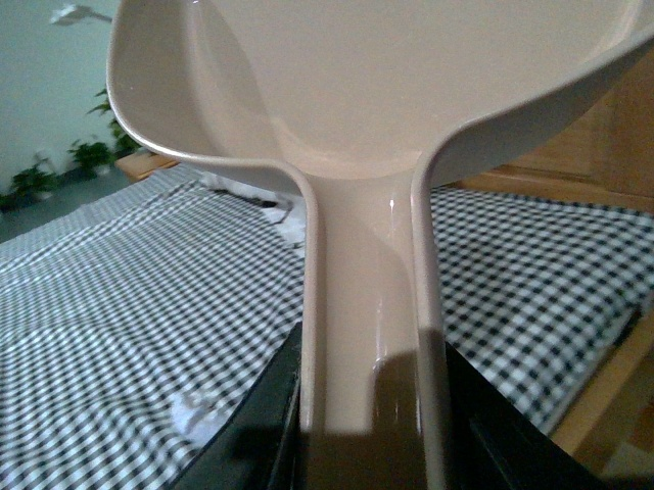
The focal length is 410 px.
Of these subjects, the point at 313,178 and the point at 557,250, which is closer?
the point at 313,178

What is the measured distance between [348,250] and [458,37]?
0.116 meters

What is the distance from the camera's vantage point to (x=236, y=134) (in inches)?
7.74

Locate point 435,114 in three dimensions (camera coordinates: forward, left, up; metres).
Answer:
(0.162, -0.044, 0.054)

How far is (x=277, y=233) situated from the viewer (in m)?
0.829

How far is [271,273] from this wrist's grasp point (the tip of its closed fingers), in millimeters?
619

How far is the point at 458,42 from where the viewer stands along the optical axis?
0.529 ft

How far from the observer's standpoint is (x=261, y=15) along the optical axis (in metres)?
0.202

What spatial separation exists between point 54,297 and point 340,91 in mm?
889

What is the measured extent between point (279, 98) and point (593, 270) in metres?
0.499

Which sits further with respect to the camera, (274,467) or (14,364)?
(14,364)

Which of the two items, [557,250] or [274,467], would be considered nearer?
[274,467]

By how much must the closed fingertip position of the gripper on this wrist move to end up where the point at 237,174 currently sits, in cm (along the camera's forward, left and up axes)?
(1.5, 3.4, 4.3)

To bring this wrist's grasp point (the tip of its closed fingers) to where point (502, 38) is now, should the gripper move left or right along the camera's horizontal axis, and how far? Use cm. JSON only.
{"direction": "right", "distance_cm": 5.9}

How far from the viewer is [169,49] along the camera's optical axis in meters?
0.203

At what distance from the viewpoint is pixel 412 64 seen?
0.168 m

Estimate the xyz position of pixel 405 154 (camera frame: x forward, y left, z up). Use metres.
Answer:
(0.163, -0.032, 0.038)

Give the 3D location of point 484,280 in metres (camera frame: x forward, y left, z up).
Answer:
(0.553, -0.216, -0.041)

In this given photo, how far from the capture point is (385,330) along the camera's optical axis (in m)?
0.087

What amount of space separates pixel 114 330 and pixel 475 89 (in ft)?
2.293

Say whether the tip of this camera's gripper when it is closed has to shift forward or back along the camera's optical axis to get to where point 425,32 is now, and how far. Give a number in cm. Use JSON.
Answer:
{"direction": "forward", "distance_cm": 6.5}

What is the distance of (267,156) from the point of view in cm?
18.7

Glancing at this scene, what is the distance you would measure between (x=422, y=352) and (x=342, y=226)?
39 millimetres

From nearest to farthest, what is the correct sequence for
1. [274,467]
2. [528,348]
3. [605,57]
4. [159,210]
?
[274,467]
[605,57]
[528,348]
[159,210]

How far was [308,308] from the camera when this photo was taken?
0.279ft

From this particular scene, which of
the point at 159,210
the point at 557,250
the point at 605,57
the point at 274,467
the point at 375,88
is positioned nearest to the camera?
the point at 274,467
